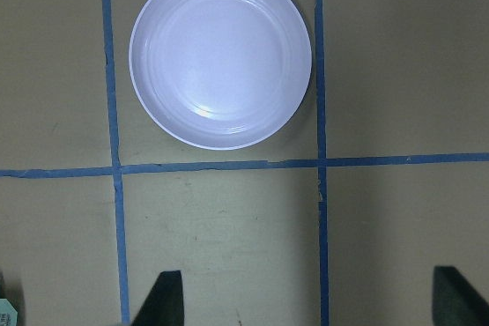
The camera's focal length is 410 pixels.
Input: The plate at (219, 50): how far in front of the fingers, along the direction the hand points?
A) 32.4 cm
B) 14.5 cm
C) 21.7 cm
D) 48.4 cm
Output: A
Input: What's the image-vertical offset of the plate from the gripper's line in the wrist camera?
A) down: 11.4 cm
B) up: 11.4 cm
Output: B
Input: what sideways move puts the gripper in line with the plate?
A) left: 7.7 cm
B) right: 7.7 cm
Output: A
